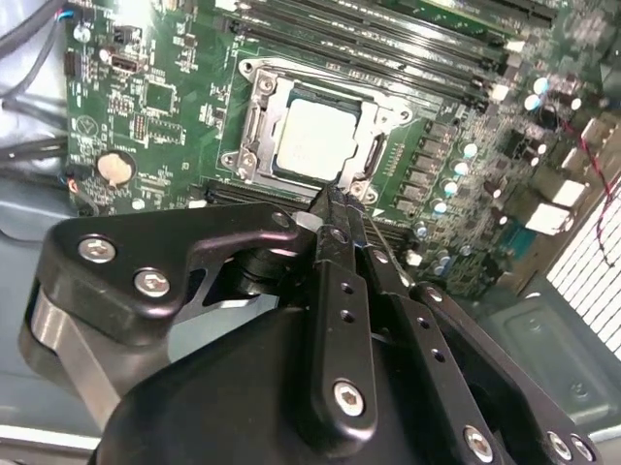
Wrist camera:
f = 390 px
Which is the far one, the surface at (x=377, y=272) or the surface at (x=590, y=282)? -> the surface at (x=590, y=282)
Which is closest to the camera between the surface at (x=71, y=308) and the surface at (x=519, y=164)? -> the surface at (x=71, y=308)
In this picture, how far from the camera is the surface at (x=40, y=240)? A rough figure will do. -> ~23 cm
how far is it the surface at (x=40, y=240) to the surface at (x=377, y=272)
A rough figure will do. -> ~21 cm
